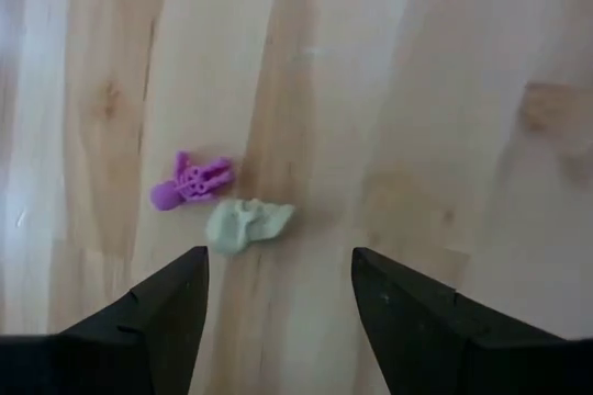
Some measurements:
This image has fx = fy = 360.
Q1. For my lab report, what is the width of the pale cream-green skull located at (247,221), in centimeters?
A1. Best guess: 1.7 centimeters.

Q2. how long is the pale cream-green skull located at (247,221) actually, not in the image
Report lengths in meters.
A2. I make the pale cream-green skull located at (247,221) about 0.030 meters.

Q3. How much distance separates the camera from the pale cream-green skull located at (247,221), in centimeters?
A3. The camera is 13.4 centimeters from the pale cream-green skull located at (247,221).

